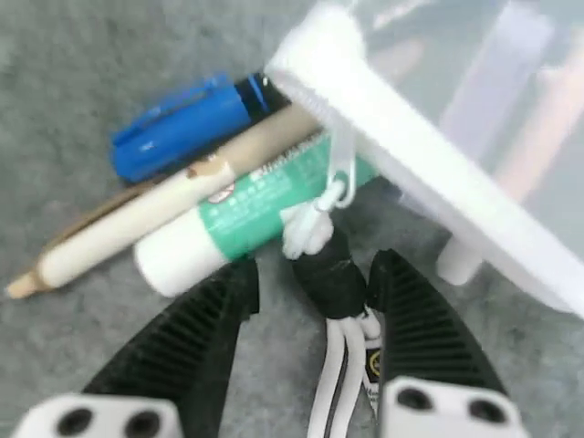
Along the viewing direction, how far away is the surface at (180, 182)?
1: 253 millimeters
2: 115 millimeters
2

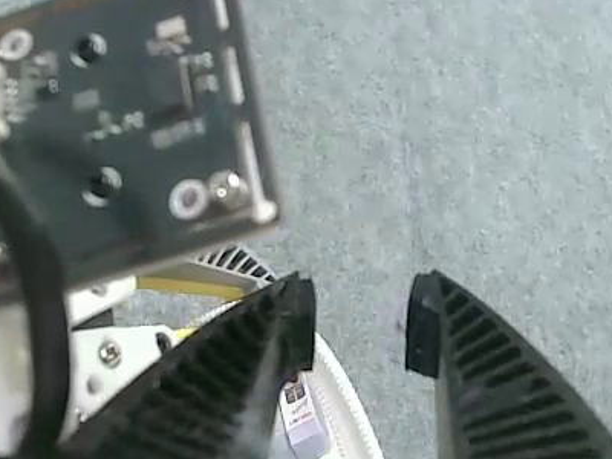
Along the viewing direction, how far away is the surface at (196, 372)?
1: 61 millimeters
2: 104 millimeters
2

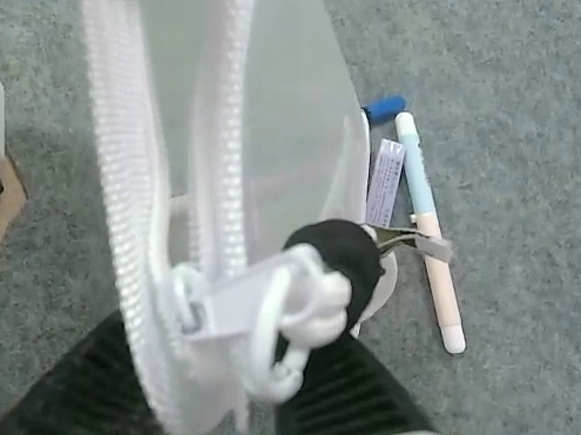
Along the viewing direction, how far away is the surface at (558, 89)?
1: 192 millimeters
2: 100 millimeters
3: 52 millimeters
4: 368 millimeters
4

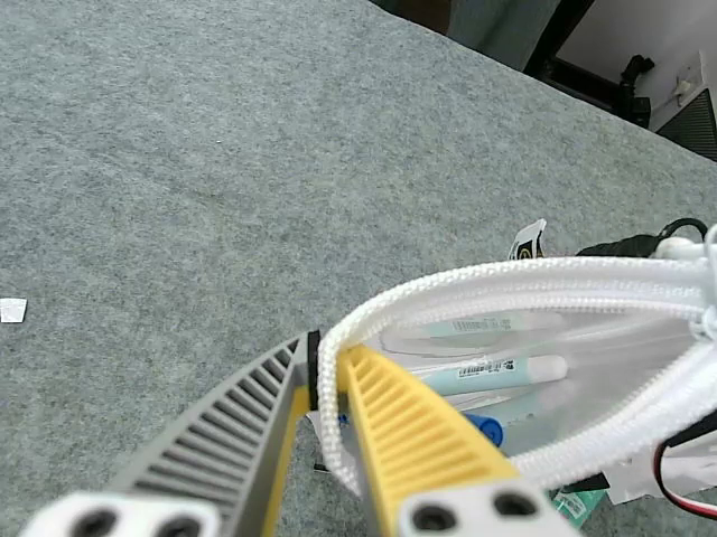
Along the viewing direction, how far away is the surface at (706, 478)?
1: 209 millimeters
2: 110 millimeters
1

